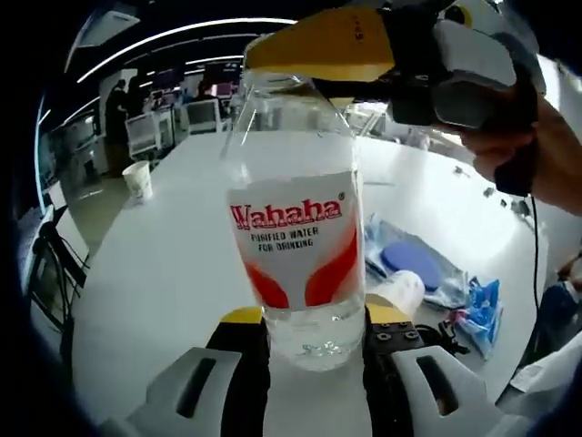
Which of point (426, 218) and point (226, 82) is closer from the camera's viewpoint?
point (426, 218)

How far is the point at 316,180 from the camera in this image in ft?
0.196

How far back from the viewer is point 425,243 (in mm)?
303

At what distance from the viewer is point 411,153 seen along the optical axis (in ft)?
3.213

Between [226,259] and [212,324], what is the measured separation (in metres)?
0.099

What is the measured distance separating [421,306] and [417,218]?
24.3cm

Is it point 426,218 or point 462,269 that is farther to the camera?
point 426,218

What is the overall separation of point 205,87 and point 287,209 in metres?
3.270

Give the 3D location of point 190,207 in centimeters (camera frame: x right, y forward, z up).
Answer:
(-23.6, 32.9, 3.4)

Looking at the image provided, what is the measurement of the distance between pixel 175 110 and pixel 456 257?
12.024 ft

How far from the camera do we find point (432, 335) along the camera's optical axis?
0.173 meters

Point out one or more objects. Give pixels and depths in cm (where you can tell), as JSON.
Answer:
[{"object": "white table", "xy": [173, 273], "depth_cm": 21.1}, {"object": "paper cup", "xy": [400, 291], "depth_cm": 16.2}, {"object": "crumpled blue wrapper", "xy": [477, 305]}]

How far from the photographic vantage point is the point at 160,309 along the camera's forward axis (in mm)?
166

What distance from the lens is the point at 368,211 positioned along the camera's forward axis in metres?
0.391

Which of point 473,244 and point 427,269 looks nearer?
point 427,269

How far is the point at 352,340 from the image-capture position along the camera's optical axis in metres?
0.087

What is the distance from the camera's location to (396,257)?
27.5 cm

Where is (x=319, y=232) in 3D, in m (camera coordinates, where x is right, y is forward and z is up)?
(0.003, 0.063, -0.003)
